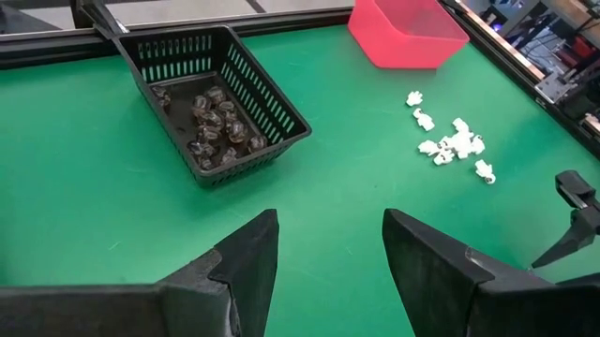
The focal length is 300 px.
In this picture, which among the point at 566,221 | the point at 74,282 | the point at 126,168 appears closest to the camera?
the point at 74,282

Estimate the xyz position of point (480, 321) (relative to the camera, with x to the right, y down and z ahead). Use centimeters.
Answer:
(3.3, 2.8, 5.5)

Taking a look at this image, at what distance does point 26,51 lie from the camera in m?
0.279

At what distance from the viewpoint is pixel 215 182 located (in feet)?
0.871

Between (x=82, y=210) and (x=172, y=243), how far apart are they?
72mm

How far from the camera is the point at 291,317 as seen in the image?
0.239 m

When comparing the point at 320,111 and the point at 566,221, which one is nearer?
the point at 320,111

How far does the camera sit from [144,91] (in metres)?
0.247

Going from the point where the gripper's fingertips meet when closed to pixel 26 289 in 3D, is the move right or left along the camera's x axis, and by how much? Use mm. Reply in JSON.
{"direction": "left", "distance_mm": 43}

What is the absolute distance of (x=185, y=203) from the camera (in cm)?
26.3

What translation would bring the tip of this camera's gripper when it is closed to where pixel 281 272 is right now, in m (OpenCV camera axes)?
(-0.028, 0.068, 0.147)

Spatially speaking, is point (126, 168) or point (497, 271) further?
point (126, 168)

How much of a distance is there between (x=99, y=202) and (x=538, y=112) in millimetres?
829

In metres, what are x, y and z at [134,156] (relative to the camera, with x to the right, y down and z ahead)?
(-0.151, -0.011, 0.271)

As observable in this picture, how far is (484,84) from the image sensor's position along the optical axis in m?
0.645

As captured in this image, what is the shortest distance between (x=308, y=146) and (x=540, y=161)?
1.513 feet

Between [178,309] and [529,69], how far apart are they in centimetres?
86.9

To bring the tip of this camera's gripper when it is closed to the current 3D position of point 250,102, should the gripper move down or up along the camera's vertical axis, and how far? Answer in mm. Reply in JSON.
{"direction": "up", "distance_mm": 90}

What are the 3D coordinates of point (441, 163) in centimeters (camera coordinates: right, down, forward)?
(19.3, -0.9, 42.4)

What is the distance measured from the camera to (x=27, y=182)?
228 millimetres

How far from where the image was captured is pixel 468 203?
15.77 inches

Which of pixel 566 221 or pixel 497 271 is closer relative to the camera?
pixel 497 271

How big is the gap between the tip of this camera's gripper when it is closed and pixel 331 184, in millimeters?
223

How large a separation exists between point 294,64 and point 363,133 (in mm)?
142

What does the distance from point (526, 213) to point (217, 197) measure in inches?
17.13

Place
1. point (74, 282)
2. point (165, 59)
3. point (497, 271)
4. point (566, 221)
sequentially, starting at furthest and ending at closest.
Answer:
point (566, 221)
point (165, 59)
point (74, 282)
point (497, 271)

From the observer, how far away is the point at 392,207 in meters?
0.347
